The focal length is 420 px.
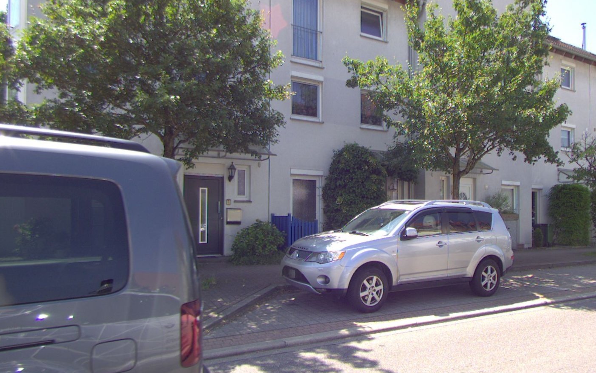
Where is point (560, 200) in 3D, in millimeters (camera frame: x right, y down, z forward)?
(10811, 547, 16380)

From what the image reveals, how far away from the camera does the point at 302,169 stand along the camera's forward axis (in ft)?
41.0

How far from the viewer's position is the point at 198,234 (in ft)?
11.6

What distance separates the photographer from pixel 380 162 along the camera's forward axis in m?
12.9

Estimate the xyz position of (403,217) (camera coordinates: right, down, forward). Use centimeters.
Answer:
(171, 48, 663)

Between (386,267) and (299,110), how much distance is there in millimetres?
7268

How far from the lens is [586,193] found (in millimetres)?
16473

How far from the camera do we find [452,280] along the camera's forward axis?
714 cm

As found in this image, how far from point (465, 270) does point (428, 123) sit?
3.39 m

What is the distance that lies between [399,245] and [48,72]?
5.93 m

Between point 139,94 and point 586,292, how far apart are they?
28.0 ft

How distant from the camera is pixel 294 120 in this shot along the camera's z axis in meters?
12.4

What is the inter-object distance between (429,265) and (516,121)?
4.52 meters

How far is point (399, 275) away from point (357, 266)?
2.48ft

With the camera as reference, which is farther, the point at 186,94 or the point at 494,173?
the point at 494,173

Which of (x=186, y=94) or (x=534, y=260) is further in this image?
(x=534, y=260)

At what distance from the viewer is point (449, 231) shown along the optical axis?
7.04 metres

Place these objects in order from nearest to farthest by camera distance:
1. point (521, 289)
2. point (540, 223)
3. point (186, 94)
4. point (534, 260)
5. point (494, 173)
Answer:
1. point (186, 94)
2. point (521, 289)
3. point (534, 260)
4. point (494, 173)
5. point (540, 223)

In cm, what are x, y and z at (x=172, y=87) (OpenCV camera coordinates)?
(-167, -127, 588)

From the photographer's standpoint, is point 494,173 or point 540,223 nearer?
point 494,173

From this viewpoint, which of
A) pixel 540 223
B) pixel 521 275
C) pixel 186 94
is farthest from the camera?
pixel 540 223

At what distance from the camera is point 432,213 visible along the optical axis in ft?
23.4

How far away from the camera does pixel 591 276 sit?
908 cm
